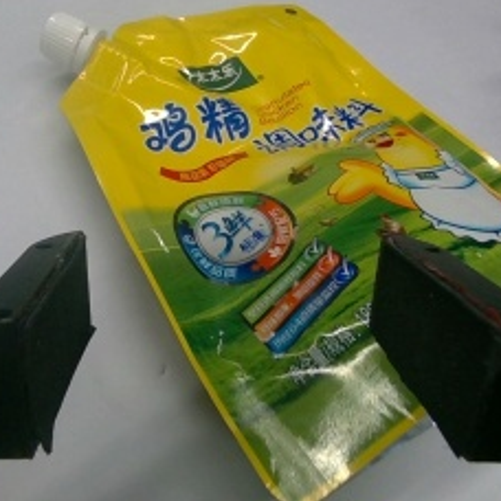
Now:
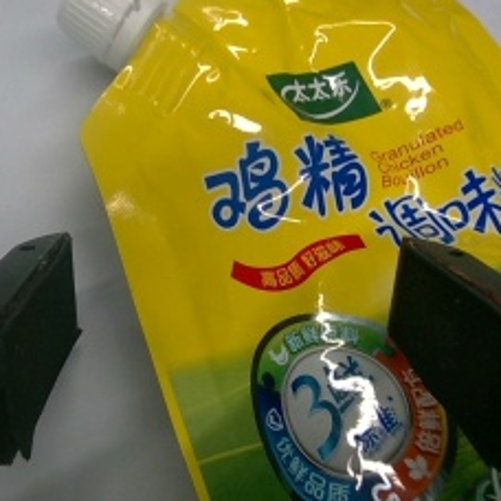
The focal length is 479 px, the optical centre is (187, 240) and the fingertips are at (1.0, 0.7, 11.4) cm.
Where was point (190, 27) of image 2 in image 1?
[122, 44]
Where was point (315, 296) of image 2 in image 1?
[216, 184]
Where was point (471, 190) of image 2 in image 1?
[317, 118]
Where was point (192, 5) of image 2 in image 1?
[124, 32]
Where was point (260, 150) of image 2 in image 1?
[174, 108]
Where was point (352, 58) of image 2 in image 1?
[236, 54]
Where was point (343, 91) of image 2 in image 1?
[232, 74]
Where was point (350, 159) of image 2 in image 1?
[235, 109]
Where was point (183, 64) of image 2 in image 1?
[119, 64]
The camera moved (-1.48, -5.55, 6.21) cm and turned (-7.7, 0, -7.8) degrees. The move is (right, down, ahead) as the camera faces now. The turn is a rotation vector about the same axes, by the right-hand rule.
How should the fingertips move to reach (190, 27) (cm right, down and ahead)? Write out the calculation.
Same point in image 1: (122, 44)
Lens distortion: small
Without the rotation = (122, 44) rotated by (7.7, 0, 7.8) degrees = (151, -44)
Shift in y = -44 - 27 = -71 px
Pixels from centre = -44 - 240 = -284 px
Depth = (focal length × move down - pixels from centre × move ahead) / shift = (479 × (-5.55) - (-284) × 6.21) / (-71) = (-2658.45 - (-1763.64)) / (-71) = -894.81 / (-71) = 12.6 cm
Right of the camera = (x - centre x) × depth / focal length = (190 - 187) × 12.6 / 479 = 0.1 cm
Down from the camera = (y - centre y) × depth / focal length = (27 - 240) × 12.6 / 479 = -5.6 cm
From the fingertips = (right, down, depth) - fingertips = (0.1, -5.6, 12.6) - (1.0, 0.7, 11.4) = (-0.9, -6.3, 1.2) cm
Between the fingers? no
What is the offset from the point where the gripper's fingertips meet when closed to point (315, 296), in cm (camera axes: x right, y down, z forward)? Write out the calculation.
Same point in image 1: (216, 184)
Lens distortion: small
Without the rotation = (216, 184) rotated by (7.7, 0, 7.8) degrees = (229, 122)
Shift in y = 122 - 296 = -174 px
Pixels from centre = 122 - 240 = -118 px
Depth = (focal length × move down - pixels from centre × move ahead) / shift = (479 × (-5.55) - (-118) × 6.21) / (-174) = (-2658.45 - (-732.78)) / (-174) = -1925.67 / (-174) = 11.1 cm
Right of the camera = (x - centre x) × depth / focal length = (315 - 187) × 11.1 / 479 = 3.0 cm
Down from the camera = (y - centre y) × depth / focal length = (296 - 240) × 11.1 / 479 = 1.3 cm
From the fingertips = (right, down, depth) - fingertips = (3.0, 1.3, 11.1) - (1.0, 0.7, 11.4) = (2.0, 0.6, -0.3) cm
Between the fingers? maybe
